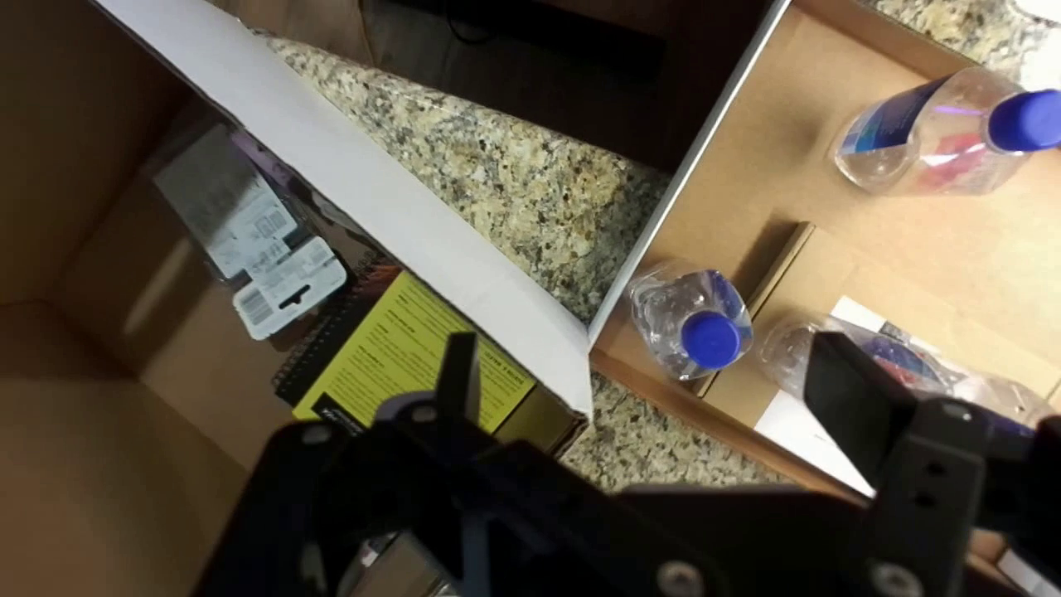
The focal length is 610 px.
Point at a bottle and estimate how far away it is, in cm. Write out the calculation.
Pixel: (945, 139)
Edges: (946, 77), (946, 194)
Size in pixels = 194 - 77 = 117 px
Actual size ≈ 6.9 cm
Depth = focal length * actual size / size in pixels = 610 * 6.9 / 117 = 36.0 cm
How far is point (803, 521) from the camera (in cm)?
9.1
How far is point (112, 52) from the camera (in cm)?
42.1
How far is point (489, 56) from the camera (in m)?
1.315
